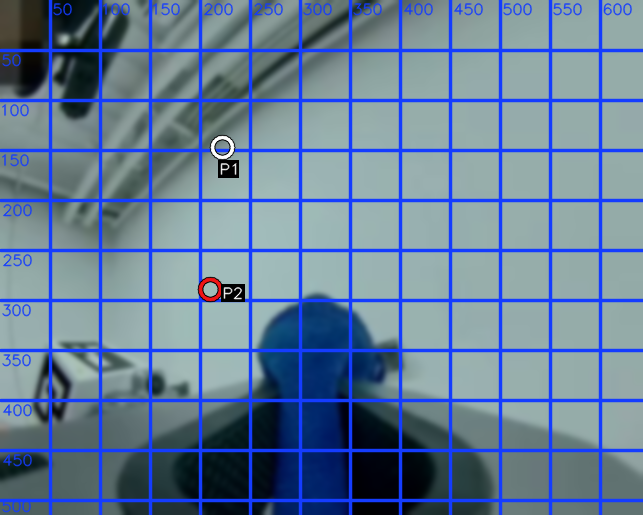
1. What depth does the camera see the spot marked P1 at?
163cm
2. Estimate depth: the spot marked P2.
140cm
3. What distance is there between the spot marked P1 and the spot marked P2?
89cm
